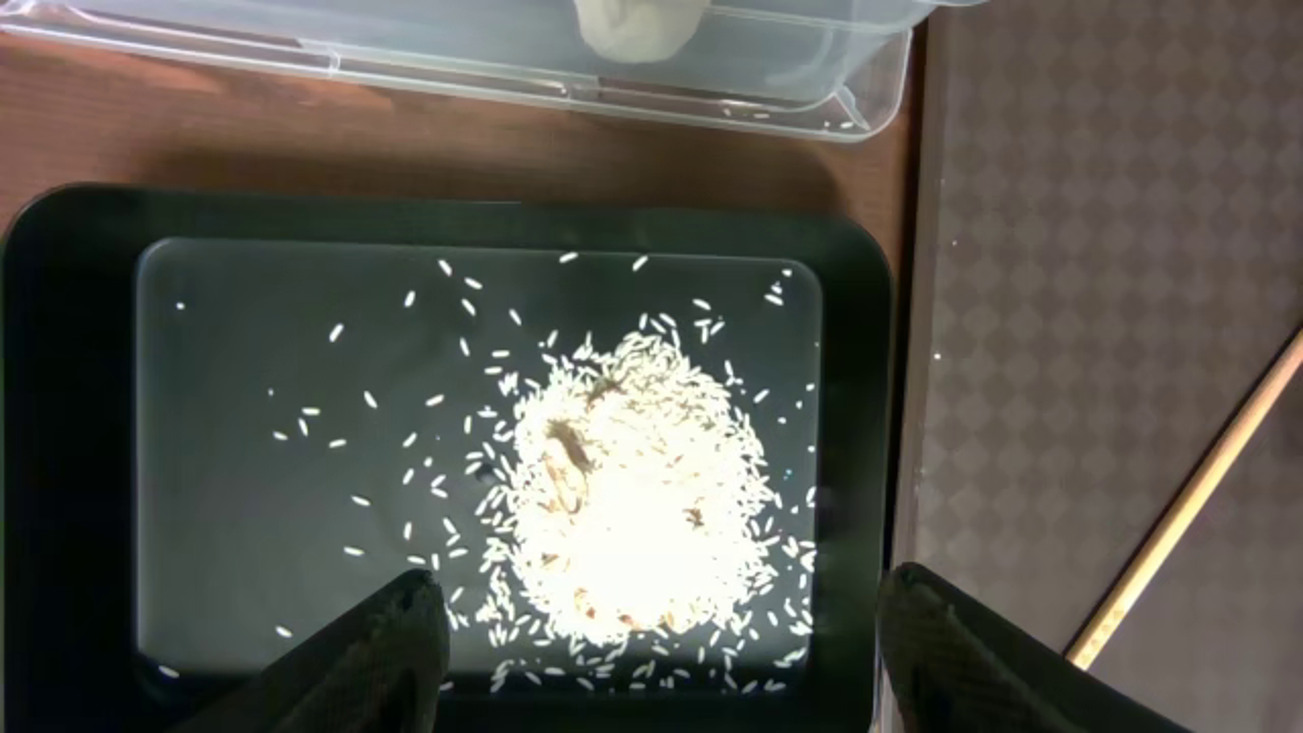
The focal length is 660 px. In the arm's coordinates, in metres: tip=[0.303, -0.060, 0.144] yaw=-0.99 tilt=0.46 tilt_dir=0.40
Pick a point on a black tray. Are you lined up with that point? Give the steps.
Black tray: pixel (84, 681)
Spot straight below the gripper: (617, 456)
Offset right in the image ~ -0.177 m
Offset up in the image ~ -0.074 m
Image right, in the arm's axes = (cos(yaw), sin(yaw)) = (cos(-0.99), sin(-0.99)) = (0.549, -0.836)
Image up, in the arm's axes = (-sin(yaw), cos(yaw)) = (0.836, 0.549)
Move = offset right * image right + offset up * image up = -0.177 * (0.549, -0.836) + (-0.074) * (0.836, 0.549) = (-0.159, 0.107) m
Target = tip + move = (0.303, -0.060) + (-0.159, 0.107) = (0.144, 0.047) m
Length of the move = sqrt((-0.159)**2 + 0.107**2) = 0.192 m
Lined up (within 0.02 m)? 0.192 >= 0.02, so no
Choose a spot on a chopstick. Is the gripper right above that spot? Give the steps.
Chopstick: pixel (1161, 542)
Spot straight below the gripper: (617, 456)
Offset right in the image ~ 0.216 m
Offset up in the image ~ -0.034 m
Image right, in the arm's axes = (cos(yaw), sin(yaw)) = (cos(-0.99), sin(-0.99)) = (0.549, -0.836)
Image up, in the arm's axes = (-sin(yaw), cos(yaw)) = (0.836, 0.549)
Move = offset right * image right + offset up * image up = 0.216 * (0.549, -0.836) + (-0.034) * (0.836, 0.549) = (0.090, -0.199) m
Target = tip + move = (0.303, -0.060) + (0.090, -0.199) = (0.393, -0.259) m
Length of the move = sqrt(0.090**2 + (-0.199)**2) = 0.218 m
Lined up (within 0.02 m)? 0.218 >= 0.02, so no
